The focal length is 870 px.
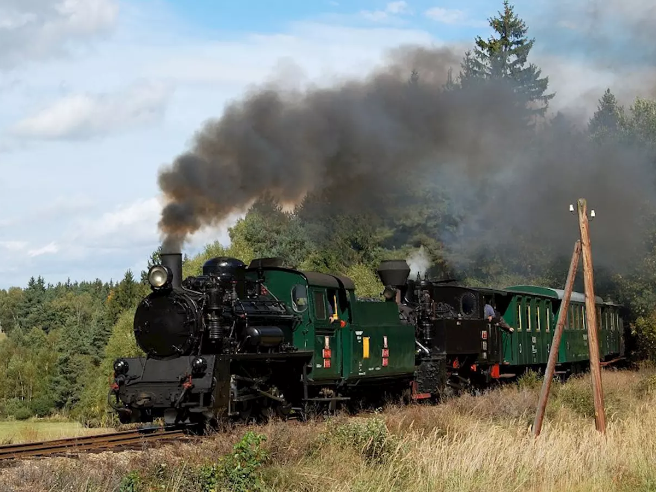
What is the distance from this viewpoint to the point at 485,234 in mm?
39317

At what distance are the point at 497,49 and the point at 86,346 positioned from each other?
44008 millimetres

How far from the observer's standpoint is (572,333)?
30187 mm

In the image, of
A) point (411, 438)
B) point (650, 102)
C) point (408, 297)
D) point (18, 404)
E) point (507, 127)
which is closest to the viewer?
point (411, 438)

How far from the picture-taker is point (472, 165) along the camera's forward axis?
3204 centimetres

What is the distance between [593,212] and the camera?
17.0 metres

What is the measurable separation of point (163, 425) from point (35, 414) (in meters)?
67.3

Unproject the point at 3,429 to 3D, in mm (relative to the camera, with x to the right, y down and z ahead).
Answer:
(-12166, 6866, 32484)

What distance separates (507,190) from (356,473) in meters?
24.3

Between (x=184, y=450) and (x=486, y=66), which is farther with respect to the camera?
(x=486, y=66)

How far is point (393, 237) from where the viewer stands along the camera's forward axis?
1801 inches

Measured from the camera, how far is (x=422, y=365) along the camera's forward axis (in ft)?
67.6

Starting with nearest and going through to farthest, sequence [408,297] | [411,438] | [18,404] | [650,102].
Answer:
[411,438]
[408,297]
[650,102]
[18,404]

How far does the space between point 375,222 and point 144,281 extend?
22765 millimetres

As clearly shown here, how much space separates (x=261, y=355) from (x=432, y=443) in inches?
124

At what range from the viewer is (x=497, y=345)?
23.8 m

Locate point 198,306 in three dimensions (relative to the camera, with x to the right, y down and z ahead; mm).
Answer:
(-2102, 991, 14094)

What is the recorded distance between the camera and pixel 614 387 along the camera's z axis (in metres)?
24.3

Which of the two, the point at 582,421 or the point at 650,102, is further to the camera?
the point at 650,102

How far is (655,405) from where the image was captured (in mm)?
19878

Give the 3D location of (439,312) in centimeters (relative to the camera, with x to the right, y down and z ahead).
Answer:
(282, 168, 2188)

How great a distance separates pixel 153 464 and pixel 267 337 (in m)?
4.49

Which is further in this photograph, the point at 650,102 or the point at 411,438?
the point at 650,102
